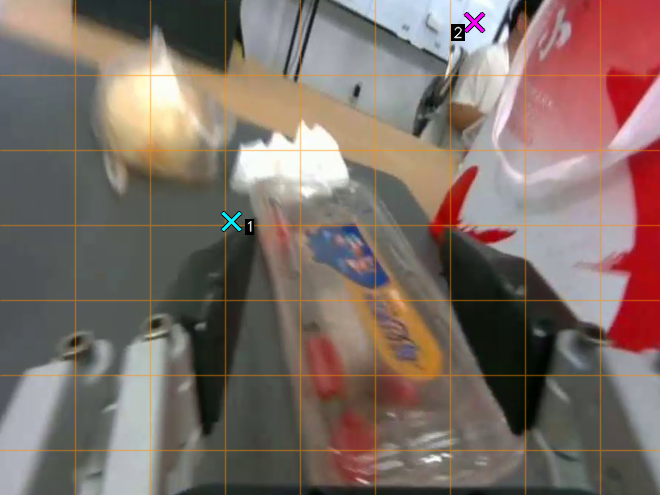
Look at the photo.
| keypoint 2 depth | 10.1 feet |
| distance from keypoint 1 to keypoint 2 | 11.2 feet |
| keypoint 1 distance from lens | 0.9 feet |
